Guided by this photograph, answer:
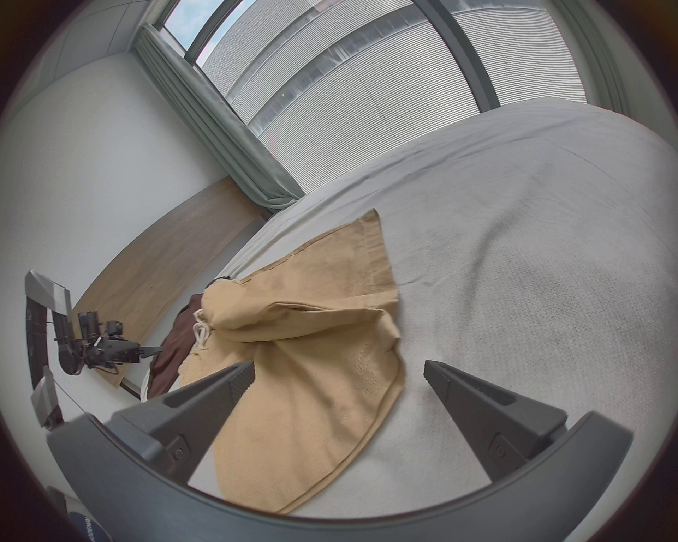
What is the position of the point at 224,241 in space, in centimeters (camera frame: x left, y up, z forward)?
(73.1, 19.6, 104.5)

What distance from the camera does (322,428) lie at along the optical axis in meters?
0.105

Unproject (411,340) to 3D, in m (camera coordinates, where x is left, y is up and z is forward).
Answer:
(-0.050, -0.048, 0.118)

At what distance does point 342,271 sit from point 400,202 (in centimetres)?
16.3

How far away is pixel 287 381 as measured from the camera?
0.150m

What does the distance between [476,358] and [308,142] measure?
1321mm

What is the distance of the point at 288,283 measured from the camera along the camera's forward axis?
0.980 feet

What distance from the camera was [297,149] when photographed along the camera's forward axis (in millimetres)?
1068

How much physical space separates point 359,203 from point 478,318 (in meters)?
0.352

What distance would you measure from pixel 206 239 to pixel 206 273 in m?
0.214

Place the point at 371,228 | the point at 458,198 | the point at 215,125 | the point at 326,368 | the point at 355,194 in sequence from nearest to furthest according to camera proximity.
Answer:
the point at 326,368
the point at 458,198
the point at 371,228
the point at 355,194
the point at 215,125

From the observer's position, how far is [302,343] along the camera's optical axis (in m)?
0.160

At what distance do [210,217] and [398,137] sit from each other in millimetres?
1244

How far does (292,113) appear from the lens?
90.9 centimetres

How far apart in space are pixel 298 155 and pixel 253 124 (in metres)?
0.419

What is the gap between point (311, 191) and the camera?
1.264 m

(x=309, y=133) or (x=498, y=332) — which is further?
(x=309, y=133)

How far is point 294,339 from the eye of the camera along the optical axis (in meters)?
0.168

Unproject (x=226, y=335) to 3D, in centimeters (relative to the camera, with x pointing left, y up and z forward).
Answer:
(14.8, -8.3, 20.9)

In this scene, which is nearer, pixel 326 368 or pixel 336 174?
pixel 326 368

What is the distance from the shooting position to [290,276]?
318 mm

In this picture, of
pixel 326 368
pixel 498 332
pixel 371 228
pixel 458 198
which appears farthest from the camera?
pixel 371 228

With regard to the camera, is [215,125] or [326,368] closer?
[326,368]
